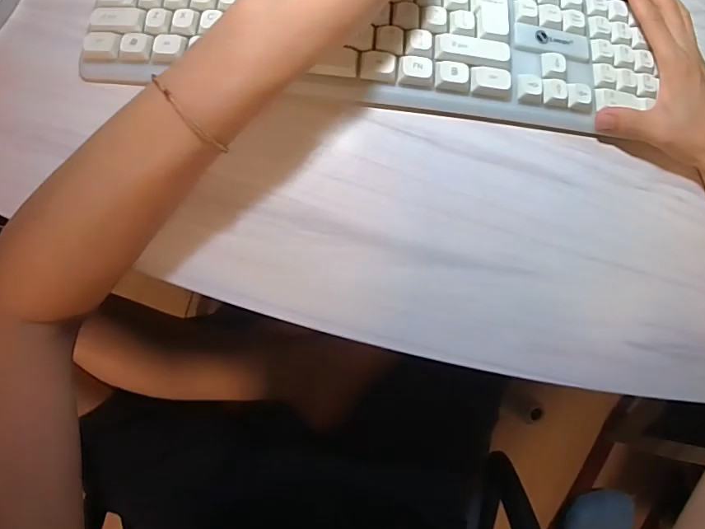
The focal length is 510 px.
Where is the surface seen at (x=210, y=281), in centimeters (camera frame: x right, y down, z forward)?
(-8.4, 1.2, 29.4)

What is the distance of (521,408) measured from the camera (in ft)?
3.04

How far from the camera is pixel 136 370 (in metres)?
0.48

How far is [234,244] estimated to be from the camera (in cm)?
29.4

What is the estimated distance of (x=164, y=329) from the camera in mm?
493

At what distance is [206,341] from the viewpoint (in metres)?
0.51

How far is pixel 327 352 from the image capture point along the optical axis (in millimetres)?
541

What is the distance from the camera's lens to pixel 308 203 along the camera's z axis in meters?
0.30

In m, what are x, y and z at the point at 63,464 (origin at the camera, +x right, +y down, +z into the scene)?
(-0.134, 0.104, 0.202)

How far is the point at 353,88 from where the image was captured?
289mm

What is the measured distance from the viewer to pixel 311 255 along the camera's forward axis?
30.0cm
